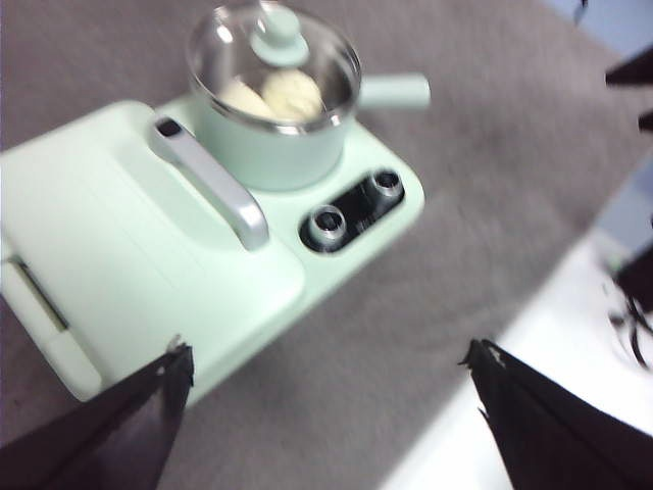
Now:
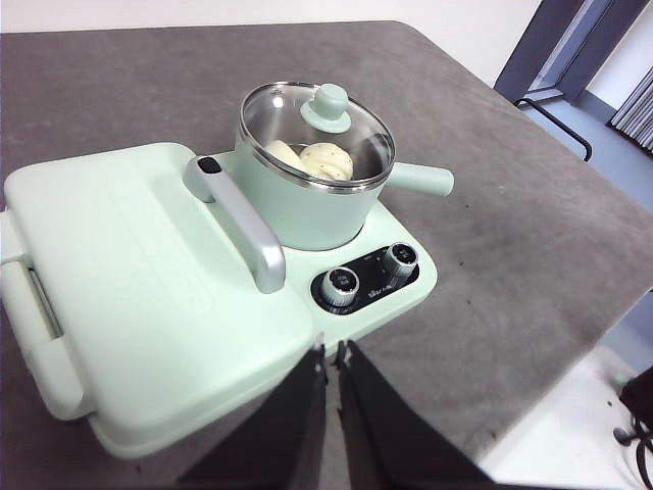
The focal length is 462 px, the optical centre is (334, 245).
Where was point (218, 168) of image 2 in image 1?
[178, 128]
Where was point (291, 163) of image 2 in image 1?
[253, 110]
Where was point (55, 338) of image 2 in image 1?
[63, 330]
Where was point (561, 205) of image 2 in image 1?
[552, 83]
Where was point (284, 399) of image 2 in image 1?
on the gripper
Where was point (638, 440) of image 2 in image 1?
[632, 319]
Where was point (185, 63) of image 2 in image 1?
out of view
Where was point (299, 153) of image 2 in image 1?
[260, 90]
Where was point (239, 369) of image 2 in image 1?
[239, 330]
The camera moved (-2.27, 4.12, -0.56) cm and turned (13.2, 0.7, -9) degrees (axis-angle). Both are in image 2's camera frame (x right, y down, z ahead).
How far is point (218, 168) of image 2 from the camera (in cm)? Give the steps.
In image 1: (178, 128)
Lens distortion: small
With the camera's turn undone = (178, 128) rotated by (-13.2, -0.7, 9) degrees = (189, 214)
Parallax in y = 214 - 168 = 46 px
Pixels from centre = 214 - 245 = -31 px
Depth = (focal length * move down - pixels from centre * move ahead) / parallax = (462 * 4.12 - (-31) * (-0.56)) / 46 = (1903.44 - 17.36) / 46 = 1886.08 / 46 = 41.0 cm
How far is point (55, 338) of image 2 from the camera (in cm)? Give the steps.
In image 1: (63, 330)
Lens distortion: small
With the camera's turn undone = (63, 330) rotated by (-13.2, -0.7, 9) degrees = (19, 399)
Parallax in y = 399 - 338 = 61 px
Pixels from centre = 399 - 245 = 154 px
Depth = (focal length * move down - pixels from centre * move ahead) / parallax = (462 * 4.12 - 154 * (-0.56)) / 61 = (1903.44 - (-86.24)) / 61 = 1989.68 / 61 = 32.6 cm
